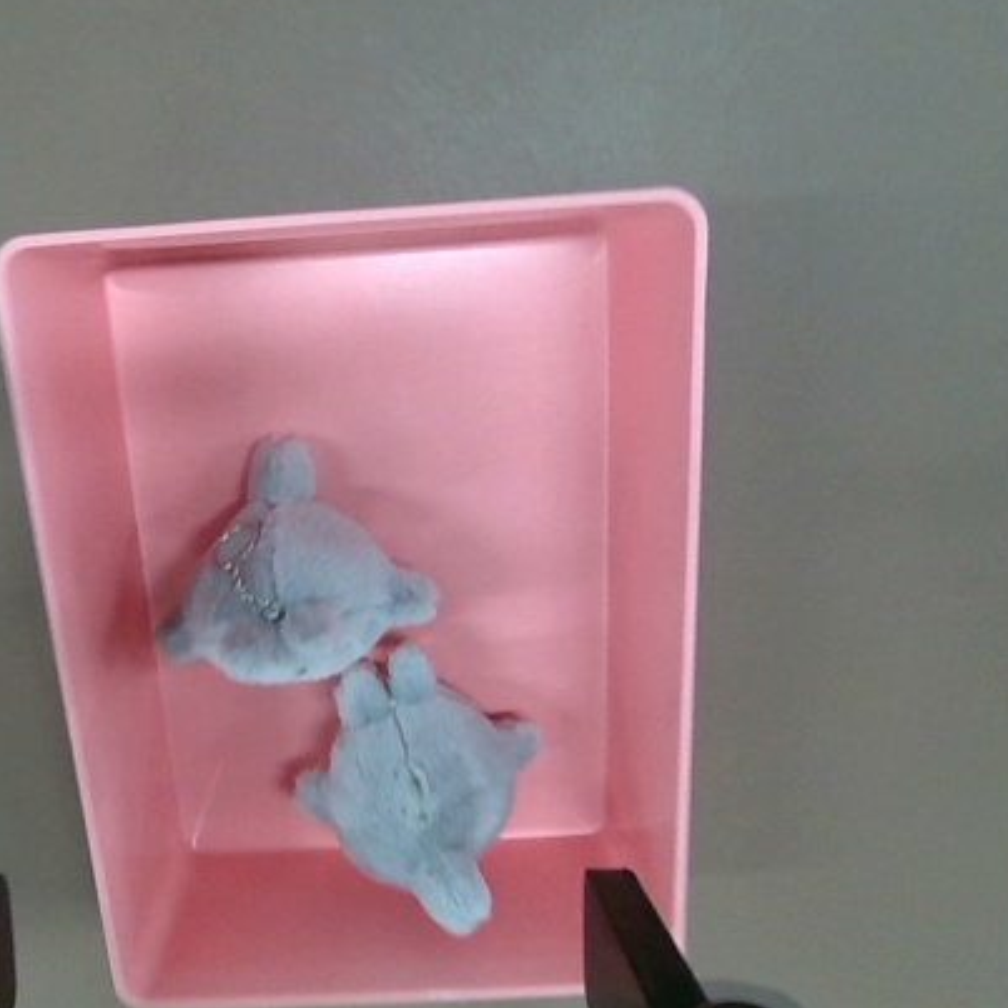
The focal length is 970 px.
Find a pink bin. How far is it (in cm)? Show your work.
Position in the image: (56, 582)
Endpoints: (52, 633), (694, 586)
Size in the image = sqrt((694 - 52)^2 + (633 - 586)^2) = 644 px
True size: about 24.3 cm
Distance = focal length * true size / size in the image = 970 * 24.3 / 644 = 36.6 cm
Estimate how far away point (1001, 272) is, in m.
0.41
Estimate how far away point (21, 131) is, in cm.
40.5
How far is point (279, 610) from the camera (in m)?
0.38
